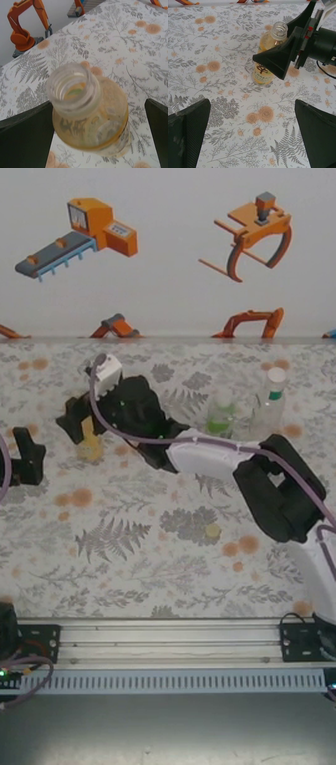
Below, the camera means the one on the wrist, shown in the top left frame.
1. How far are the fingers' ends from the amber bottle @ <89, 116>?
6.1 centimeters
